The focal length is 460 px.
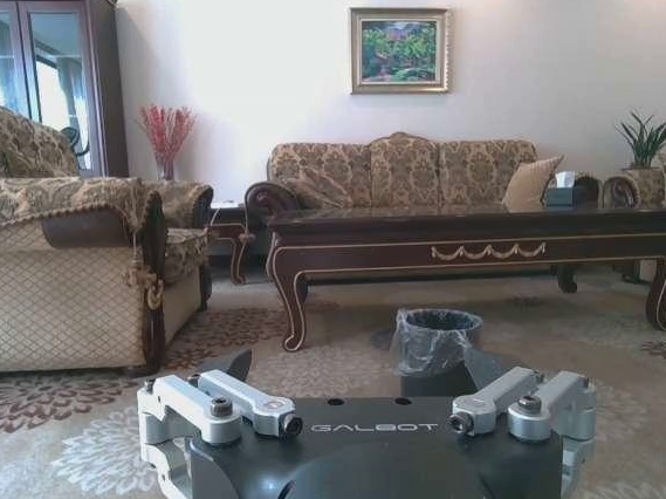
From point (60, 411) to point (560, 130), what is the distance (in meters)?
3.878

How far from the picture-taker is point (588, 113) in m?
3.745

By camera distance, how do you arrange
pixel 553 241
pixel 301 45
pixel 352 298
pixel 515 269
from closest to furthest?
pixel 553 241
pixel 352 298
pixel 515 269
pixel 301 45

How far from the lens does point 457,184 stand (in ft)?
11.268

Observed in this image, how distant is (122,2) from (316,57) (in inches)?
59.32

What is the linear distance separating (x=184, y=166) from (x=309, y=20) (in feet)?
4.905

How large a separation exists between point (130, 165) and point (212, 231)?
1266 millimetres

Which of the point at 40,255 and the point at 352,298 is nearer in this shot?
the point at 40,255

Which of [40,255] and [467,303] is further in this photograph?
[467,303]

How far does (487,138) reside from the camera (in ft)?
12.282

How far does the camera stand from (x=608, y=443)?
1.079 meters

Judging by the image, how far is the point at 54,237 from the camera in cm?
134.2

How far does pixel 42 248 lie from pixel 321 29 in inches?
113.26

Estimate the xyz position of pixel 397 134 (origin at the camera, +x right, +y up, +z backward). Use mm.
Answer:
(502, 900, -3594)

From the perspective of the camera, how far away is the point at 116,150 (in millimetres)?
3376

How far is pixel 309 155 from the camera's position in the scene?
339.9 cm

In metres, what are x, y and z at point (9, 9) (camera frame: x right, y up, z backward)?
(-2.126, 1.577, -3.025)

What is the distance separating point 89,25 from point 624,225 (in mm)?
3358

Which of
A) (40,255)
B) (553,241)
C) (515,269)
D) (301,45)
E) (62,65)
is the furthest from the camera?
(301,45)

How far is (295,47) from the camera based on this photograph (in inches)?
140.59

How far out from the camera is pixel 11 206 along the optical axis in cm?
129.6

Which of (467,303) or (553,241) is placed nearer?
(553,241)

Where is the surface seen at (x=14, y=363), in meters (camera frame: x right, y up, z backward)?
(-1.036, -0.371, -1.487)
